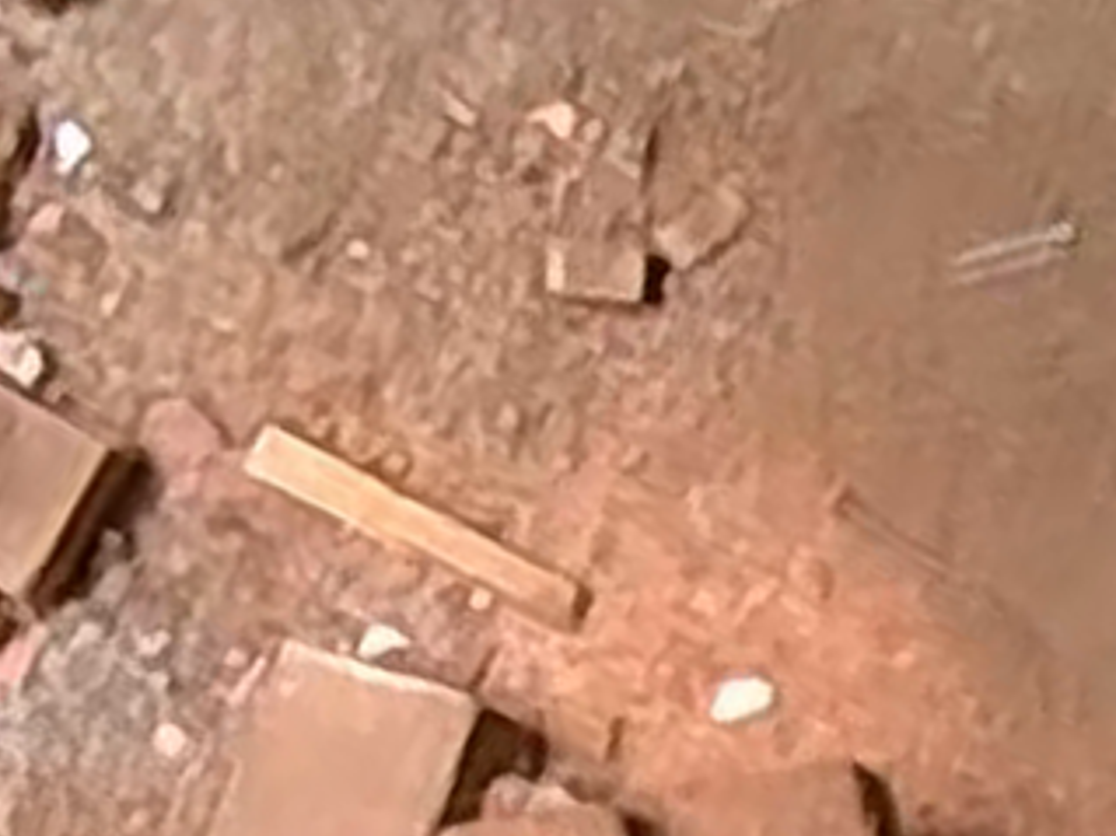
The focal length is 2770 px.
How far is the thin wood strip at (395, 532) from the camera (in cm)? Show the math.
Endpoints: (250, 443), (580, 613)
True span ~ 8.9 cm
Span in pixels = sqrt((580 - 250)**2 + (613 - 443)**2) = 371 px
Distance from the camera = focal length * true span / span in pixels = 2770 * 8.9 / 371 = 66.5 cm
